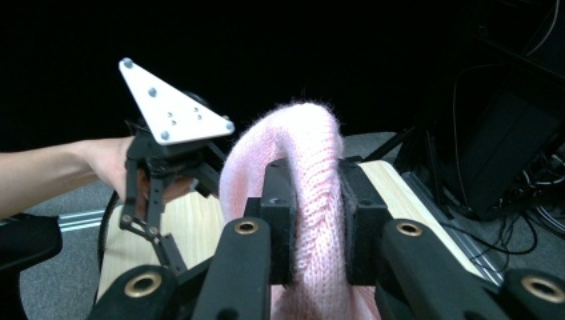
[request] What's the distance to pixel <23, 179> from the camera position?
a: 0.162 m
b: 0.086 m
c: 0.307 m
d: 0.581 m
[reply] c: 0.307 m
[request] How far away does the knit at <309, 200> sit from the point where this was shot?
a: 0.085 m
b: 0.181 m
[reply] a: 0.085 m
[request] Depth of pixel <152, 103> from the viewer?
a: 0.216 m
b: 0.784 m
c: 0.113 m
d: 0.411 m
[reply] a: 0.216 m
